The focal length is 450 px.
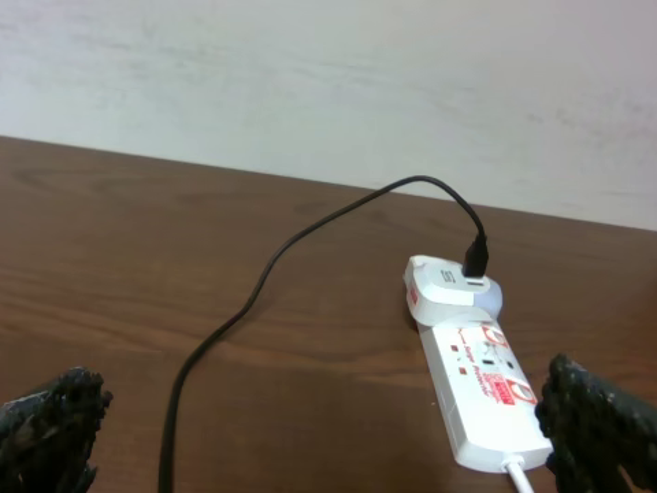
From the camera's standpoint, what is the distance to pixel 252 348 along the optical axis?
33.3cm

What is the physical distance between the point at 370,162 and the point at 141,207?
0.984ft

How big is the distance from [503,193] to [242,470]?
1.717ft

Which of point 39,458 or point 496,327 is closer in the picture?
point 39,458

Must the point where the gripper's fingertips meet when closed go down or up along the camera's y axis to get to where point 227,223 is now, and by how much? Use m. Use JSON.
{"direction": "up", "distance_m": 0.059}

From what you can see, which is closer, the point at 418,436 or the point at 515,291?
the point at 418,436

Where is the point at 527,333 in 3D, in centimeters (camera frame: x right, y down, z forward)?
(17.7, 7.7, 40.1)

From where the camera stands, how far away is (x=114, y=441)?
25.1 centimetres

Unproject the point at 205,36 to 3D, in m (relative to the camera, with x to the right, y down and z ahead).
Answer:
(-0.148, -0.253, 0.525)

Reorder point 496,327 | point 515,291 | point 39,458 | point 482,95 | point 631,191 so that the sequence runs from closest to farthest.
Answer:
1. point 39,458
2. point 496,327
3. point 515,291
4. point 482,95
5. point 631,191

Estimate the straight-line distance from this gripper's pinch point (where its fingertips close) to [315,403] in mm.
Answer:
216

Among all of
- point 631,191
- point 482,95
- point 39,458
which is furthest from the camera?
point 631,191

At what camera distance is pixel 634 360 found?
0.393 metres

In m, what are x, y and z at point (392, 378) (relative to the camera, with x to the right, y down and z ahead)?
(0.046, 0.097, 0.330)

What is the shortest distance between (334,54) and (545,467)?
46.9 centimetres

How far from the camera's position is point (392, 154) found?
1.978 ft

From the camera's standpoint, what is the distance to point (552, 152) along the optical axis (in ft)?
1.979

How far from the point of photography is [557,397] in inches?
3.49

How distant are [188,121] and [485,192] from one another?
41.8cm

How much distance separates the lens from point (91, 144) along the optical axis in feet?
1.935

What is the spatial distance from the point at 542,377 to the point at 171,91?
51.7 centimetres

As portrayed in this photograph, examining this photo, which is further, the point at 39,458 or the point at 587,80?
the point at 587,80

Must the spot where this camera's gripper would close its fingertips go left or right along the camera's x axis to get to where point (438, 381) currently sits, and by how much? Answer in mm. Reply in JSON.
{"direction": "right", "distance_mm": 83}

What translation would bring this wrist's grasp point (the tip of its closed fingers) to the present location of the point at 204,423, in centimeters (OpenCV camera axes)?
(-7.3, 7.5, 17.7)

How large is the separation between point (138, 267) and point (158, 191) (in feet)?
0.521

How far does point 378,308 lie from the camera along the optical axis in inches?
15.68

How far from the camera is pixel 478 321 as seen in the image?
0.350 meters
